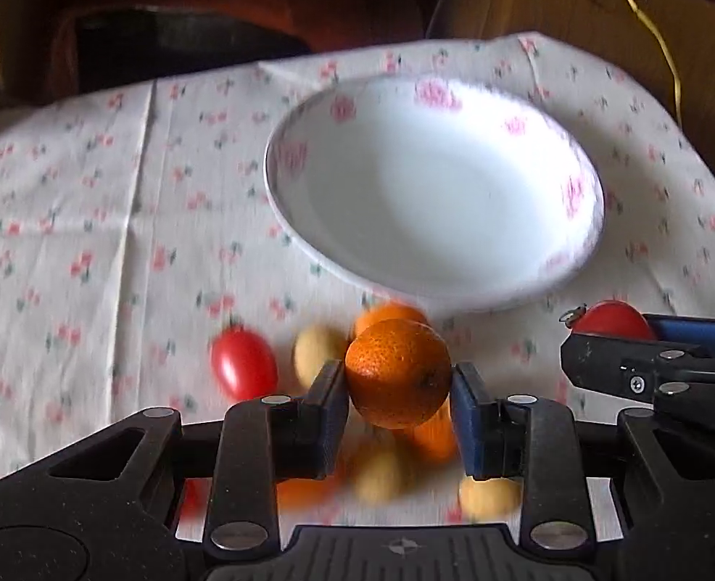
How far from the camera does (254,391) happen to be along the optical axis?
0.676 ft

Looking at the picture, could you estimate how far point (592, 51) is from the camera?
39.2 centimetres

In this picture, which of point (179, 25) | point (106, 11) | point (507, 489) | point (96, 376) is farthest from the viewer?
point (179, 25)

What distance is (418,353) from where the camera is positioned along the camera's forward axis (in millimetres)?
136

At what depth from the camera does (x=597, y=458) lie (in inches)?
3.45

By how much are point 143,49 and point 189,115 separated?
0.12 m

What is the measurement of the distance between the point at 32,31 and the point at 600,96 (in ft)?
1.46

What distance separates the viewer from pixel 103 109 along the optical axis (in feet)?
1.08

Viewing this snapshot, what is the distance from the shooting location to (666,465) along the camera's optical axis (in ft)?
0.23

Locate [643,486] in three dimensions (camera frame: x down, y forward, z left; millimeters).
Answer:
(32, 73, -44)

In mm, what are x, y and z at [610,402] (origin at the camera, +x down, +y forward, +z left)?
(53, 225, -114)

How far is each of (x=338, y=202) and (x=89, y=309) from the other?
13.7 cm

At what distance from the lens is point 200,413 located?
21.3 centimetres

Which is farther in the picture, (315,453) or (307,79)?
(307,79)

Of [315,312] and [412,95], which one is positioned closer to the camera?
[315,312]

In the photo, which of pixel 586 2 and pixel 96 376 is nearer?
pixel 96 376

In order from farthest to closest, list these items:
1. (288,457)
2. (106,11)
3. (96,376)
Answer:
(106,11), (96,376), (288,457)

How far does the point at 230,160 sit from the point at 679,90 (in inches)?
15.77

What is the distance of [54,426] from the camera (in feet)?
0.65

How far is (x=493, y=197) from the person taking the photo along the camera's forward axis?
0.966ft

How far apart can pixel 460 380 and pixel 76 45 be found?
38.8 cm

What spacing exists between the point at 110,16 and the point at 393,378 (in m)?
0.38

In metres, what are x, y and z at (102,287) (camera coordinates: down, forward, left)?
(0.000, 0.245, 0.125)
